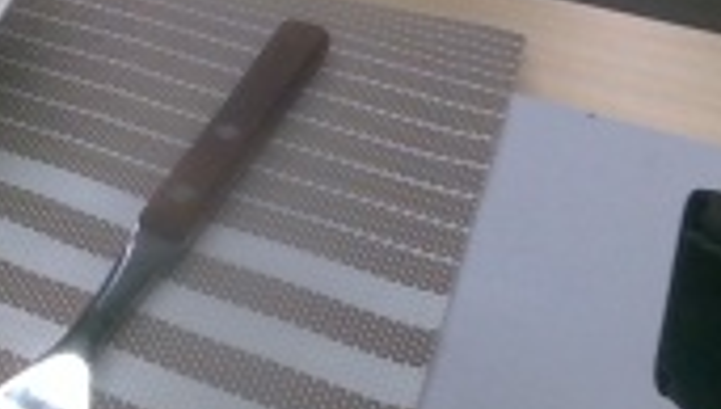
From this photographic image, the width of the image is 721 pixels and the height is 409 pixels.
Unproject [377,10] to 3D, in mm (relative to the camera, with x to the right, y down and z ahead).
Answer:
(5, -69, 333)

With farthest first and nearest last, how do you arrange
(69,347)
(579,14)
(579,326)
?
(579,14) → (579,326) → (69,347)

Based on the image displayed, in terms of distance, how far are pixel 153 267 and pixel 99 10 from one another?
11.6 centimetres

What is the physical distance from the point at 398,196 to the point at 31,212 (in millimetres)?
93

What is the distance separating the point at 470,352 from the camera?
0.208 metres

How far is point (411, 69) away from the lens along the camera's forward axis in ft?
0.945

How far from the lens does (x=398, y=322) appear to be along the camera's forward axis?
0.211 metres

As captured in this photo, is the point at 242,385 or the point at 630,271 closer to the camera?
the point at 242,385

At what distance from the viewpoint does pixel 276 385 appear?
0.192 m

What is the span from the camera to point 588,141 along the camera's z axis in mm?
272

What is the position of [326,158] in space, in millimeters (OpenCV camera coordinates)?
(-10, -13, 250)

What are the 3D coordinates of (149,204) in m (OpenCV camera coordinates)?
(-0.051, 0.000, 0.215)

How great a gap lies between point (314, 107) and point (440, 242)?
0.060 meters

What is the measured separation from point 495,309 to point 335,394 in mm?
45

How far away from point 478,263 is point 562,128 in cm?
6.5

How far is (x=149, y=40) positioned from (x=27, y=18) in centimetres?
4.2

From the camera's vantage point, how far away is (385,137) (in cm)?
26.0

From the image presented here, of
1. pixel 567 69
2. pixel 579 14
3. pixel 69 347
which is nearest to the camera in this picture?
pixel 69 347

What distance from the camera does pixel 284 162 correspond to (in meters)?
0.246

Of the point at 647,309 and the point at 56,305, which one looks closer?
the point at 56,305

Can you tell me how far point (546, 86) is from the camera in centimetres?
32.0

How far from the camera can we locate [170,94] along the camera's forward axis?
0.262 metres
